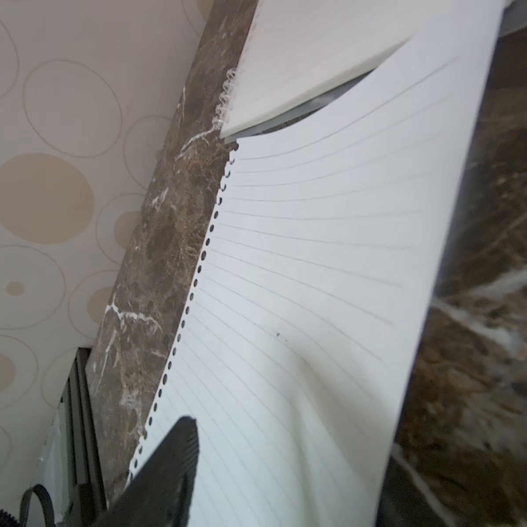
Need the left-right offset of the small notebook seen at column 307, row 306 wrt the fingertips. right by 1.5 cm
How far does the small notebook seen at column 307, row 306 lie from the point of view of this shot? about 12.3 cm
